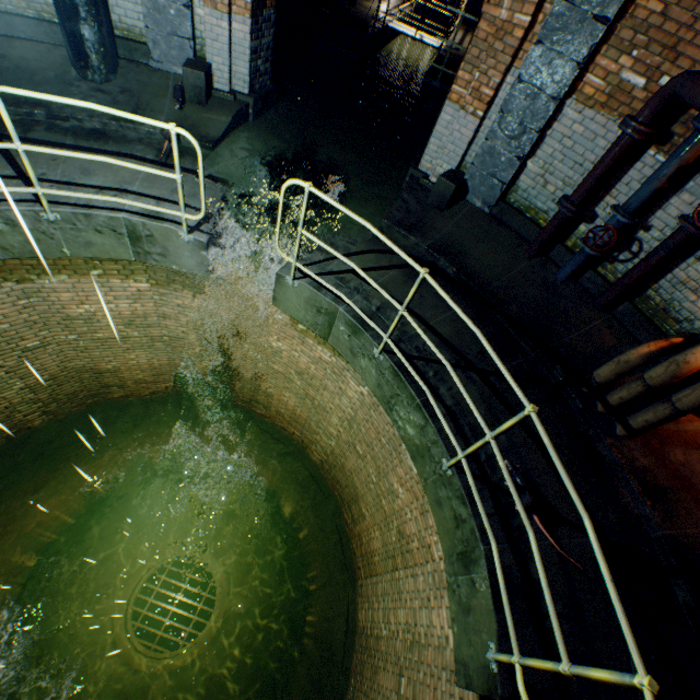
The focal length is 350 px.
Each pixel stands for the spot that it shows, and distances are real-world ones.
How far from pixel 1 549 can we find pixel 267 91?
38.9 feet

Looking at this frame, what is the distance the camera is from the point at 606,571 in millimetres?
1936

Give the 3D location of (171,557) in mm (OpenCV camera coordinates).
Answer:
(-5756, 6671, 11266)

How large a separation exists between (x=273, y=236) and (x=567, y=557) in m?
5.10

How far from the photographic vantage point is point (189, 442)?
35.1 feet

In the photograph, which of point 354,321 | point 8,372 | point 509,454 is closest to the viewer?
point 509,454

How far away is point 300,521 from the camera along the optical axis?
36.5ft

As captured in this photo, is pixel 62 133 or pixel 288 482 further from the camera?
pixel 288 482

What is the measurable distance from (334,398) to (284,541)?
8.48 m

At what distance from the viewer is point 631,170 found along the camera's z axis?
441 cm

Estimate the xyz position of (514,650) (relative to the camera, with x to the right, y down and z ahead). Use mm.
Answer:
(1152, 2101, 2449)

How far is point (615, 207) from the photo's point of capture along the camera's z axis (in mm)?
4371

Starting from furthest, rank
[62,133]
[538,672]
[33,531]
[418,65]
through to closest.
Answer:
[418,65] → [33,531] → [62,133] → [538,672]

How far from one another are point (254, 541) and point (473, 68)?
13.7 metres

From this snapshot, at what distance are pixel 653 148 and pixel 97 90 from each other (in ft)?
25.2

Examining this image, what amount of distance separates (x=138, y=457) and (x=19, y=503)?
2.80m

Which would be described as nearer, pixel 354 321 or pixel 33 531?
pixel 354 321

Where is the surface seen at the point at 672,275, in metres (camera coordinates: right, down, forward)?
(4.05, -0.94, 4.40)

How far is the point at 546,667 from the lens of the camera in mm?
2184

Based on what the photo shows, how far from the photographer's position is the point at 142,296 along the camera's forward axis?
5.67m

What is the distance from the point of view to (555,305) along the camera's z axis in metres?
5.10

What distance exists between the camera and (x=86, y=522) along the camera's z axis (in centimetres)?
1073
